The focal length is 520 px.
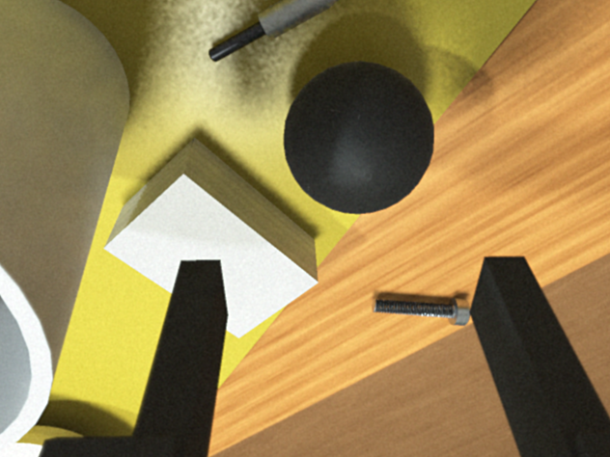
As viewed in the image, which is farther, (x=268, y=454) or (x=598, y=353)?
(x=268, y=454)

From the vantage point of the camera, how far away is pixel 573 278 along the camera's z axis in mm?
1069

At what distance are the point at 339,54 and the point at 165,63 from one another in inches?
2.05

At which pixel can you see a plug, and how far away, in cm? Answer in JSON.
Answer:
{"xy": [273, 23], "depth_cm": 14.2}

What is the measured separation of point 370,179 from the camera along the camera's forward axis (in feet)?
0.43

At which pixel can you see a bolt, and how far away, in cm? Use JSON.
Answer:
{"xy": [449, 309], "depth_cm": 21.5}

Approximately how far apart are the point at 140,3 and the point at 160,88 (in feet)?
0.08

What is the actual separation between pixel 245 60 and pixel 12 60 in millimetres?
70

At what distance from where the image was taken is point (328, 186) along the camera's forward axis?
5.33 inches

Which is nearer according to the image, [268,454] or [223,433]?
[223,433]

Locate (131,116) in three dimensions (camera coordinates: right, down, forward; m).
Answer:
(-0.055, -0.036, 0.165)

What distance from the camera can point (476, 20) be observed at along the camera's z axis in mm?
151

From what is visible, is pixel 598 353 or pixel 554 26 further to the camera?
pixel 598 353

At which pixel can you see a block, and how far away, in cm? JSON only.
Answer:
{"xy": [215, 227], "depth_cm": 16.2}

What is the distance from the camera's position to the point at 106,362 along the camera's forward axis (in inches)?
9.18

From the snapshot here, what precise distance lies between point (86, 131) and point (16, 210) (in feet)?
0.13

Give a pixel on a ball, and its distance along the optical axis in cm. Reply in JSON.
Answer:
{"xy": [358, 137], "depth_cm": 12.7}

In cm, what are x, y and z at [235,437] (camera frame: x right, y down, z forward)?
(-3.7, 11.1, 27.6)

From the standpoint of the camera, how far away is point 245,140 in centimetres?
17.1

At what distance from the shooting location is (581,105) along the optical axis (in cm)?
17.1

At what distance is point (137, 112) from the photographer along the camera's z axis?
16.4 cm
